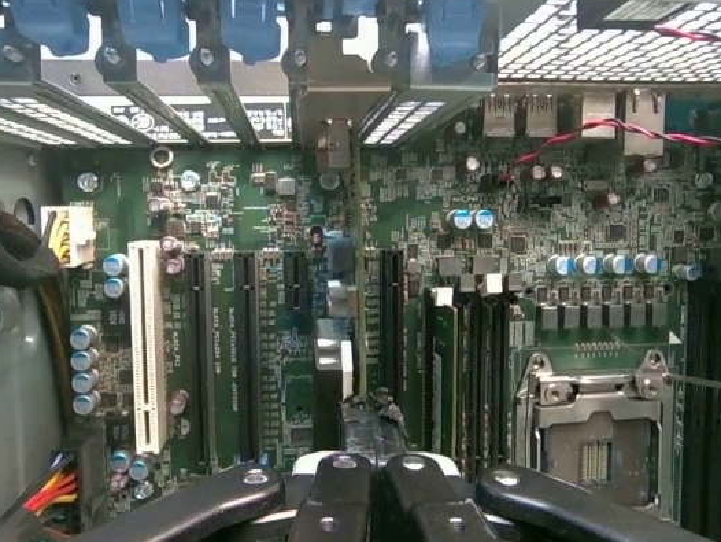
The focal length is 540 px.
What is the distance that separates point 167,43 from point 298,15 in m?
0.029

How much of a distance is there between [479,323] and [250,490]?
0.524ft

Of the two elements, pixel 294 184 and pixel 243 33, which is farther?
pixel 294 184

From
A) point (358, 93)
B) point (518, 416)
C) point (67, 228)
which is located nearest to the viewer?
point (358, 93)

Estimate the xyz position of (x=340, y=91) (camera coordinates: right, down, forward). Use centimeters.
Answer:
(-0.5, -4.1, 12.2)

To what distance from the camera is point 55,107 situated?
0.137 metres

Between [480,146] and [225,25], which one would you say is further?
[480,146]

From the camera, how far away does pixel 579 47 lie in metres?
0.161

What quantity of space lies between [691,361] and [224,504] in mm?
241

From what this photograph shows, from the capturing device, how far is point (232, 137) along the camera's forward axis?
0.214 metres

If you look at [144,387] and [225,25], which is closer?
[225,25]

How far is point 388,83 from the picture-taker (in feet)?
0.399

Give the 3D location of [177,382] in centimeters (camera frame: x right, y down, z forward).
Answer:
(-7.8, 4.7, 22.9)

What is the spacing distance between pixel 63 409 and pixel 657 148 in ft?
0.874

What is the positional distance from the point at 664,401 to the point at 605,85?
0.148 metres

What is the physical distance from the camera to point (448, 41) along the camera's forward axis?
4.40 inches

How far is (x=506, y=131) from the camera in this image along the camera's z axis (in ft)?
0.723

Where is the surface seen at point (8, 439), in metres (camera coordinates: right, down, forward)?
(-0.126, 0.061, 0.190)

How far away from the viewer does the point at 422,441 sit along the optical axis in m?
0.242

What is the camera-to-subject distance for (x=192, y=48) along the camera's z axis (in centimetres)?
11.5

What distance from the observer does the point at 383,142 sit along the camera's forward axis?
8.46 inches

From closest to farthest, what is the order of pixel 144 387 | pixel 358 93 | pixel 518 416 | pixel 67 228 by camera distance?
pixel 358 93 < pixel 67 228 < pixel 144 387 < pixel 518 416

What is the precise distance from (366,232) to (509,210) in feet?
0.209
